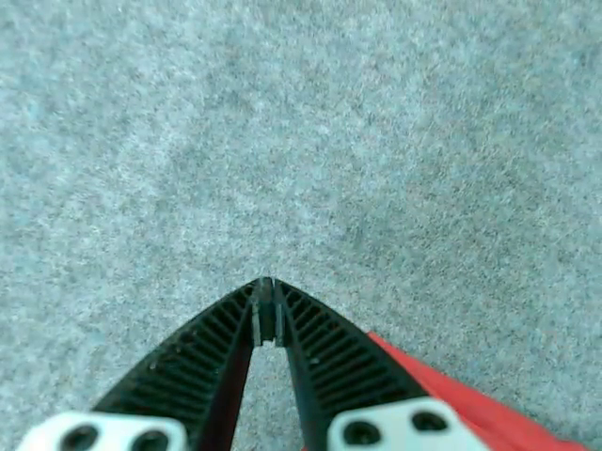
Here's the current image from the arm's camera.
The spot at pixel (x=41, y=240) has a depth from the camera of 189 mm.
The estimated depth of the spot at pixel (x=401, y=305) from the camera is 207 mm.
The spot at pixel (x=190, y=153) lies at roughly 193 mm from the camera.
